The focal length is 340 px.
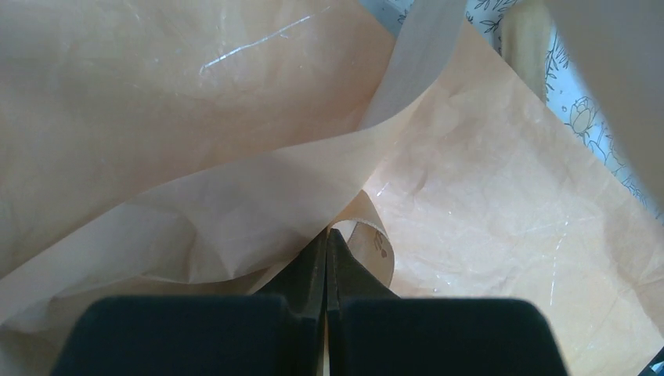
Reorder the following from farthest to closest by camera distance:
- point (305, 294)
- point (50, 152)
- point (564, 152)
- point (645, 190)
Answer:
point (645, 190) → point (564, 152) → point (50, 152) → point (305, 294)

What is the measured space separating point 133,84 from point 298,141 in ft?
0.224

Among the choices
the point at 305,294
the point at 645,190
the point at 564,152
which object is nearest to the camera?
the point at 305,294

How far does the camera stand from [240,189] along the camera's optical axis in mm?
129

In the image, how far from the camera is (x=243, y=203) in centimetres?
12.9

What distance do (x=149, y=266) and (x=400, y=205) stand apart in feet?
0.368

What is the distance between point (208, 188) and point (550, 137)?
6.48 inches

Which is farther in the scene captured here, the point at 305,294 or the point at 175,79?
the point at 175,79

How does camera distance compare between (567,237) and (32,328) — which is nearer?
(32,328)

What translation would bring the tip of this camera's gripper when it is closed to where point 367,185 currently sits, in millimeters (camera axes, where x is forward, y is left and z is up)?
(7, -18, 22)

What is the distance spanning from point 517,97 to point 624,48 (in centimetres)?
7.3

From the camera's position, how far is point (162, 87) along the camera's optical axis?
0.437ft

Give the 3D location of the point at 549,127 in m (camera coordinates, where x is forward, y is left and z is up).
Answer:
(0.167, -0.108, 0.032)

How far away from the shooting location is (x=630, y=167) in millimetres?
199

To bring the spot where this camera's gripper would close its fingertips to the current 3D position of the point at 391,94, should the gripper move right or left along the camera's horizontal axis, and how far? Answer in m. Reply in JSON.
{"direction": "right", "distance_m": 0.027}

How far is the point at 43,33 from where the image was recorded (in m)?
0.119

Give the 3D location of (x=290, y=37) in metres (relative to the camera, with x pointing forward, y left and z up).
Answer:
(0.137, 0.018, 0.063)

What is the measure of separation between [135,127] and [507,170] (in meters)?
0.171

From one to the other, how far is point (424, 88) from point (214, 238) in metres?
0.105

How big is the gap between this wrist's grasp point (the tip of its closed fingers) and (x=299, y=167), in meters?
0.036

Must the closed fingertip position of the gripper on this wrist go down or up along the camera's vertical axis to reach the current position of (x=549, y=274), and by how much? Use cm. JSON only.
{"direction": "down", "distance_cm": 2.8}

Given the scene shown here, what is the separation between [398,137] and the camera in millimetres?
152

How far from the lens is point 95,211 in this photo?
0.444 feet

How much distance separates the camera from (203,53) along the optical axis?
132mm

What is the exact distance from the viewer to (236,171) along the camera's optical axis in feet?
0.420

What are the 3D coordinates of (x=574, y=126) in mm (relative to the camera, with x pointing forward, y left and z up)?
(182, -131, 36)

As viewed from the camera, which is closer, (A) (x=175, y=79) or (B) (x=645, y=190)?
(A) (x=175, y=79)
